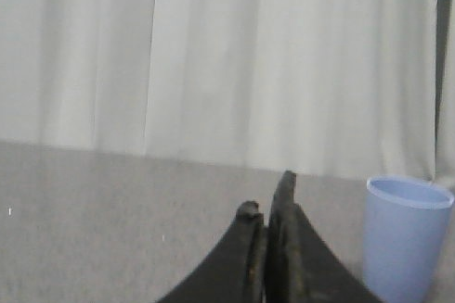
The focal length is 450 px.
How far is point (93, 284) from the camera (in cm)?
40.3
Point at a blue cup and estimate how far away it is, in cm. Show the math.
Location: (407, 209)
Endpoints: (364, 233), (439, 252)
Size in pixels = √((439 − 364)² + (252 − 233)²) = 77 px
Real size ≈ 6.6 cm
Distance from the camera = focal length × real size / size in pixels = 450 × 6.6 / 77 = 38.6 cm
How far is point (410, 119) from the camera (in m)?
0.802
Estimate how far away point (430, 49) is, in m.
0.763
